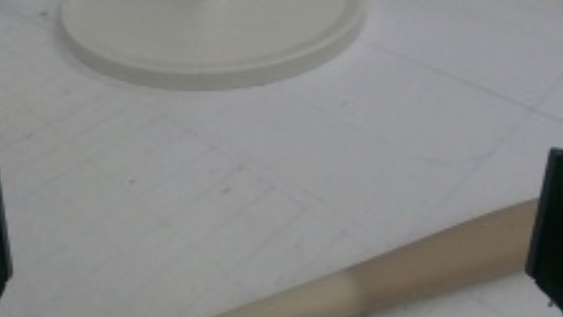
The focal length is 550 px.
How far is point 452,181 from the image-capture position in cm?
25.5

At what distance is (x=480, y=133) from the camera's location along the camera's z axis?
0.281 m

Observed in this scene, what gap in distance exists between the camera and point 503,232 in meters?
0.222

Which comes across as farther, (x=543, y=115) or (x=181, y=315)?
(x=543, y=115)

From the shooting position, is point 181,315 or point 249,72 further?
point 249,72

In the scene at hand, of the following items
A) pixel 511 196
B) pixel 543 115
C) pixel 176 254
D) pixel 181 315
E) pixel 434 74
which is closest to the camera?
pixel 181 315

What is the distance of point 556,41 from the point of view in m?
0.346

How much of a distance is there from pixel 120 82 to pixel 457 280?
8.06 inches

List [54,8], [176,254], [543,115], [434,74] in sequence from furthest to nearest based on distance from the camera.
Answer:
[54,8] → [434,74] → [543,115] → [176,254]

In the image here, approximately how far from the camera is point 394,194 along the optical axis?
0.247 m

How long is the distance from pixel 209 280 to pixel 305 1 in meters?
0.216

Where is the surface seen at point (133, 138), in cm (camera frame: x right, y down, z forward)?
(-7.5, -1.0, 27.2)

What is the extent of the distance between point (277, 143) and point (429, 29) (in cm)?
14.8

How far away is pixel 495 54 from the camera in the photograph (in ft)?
1.102

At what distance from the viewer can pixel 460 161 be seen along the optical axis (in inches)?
10.42

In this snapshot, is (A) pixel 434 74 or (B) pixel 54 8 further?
(B) pixel 54 8

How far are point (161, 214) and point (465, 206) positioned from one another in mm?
128

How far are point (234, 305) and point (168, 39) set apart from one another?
0.183 m

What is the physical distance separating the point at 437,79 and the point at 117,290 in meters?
0.205

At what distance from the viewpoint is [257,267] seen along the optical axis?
0.706 feet

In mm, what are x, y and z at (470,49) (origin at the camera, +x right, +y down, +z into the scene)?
(109, -64, 339)

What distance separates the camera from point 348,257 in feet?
0.723

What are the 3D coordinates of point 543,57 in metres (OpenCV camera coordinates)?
(0.147, -0.058, 0.333)
